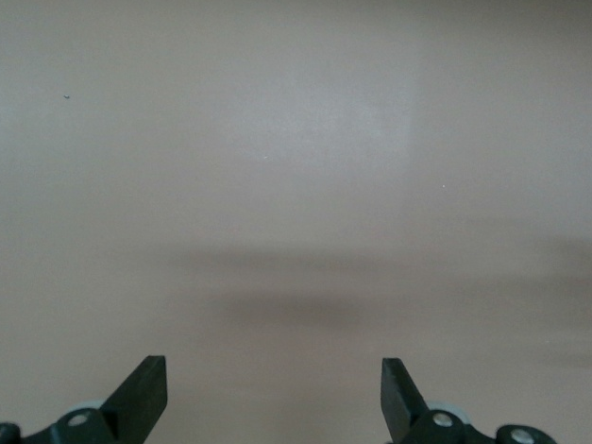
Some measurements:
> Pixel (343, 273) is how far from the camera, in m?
0.574m.
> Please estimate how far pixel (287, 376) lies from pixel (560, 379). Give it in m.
0.448m.
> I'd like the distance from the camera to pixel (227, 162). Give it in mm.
556mm.
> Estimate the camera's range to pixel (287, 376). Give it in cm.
59.7cm.
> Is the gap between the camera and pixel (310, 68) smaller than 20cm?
No.
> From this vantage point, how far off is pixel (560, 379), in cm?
58.9cm.
